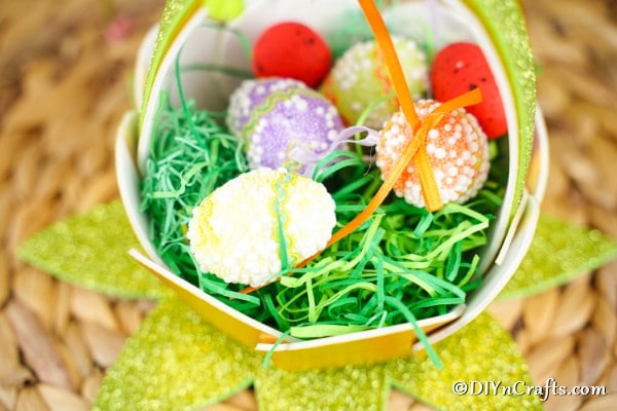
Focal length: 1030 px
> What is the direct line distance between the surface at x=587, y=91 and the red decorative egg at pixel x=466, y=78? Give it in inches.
3.5 in
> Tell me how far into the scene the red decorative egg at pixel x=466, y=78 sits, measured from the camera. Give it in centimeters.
32.2 cm
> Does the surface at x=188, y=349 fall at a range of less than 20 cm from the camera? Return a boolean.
False
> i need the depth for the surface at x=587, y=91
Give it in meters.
0.391 m
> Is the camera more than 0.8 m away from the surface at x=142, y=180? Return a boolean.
False
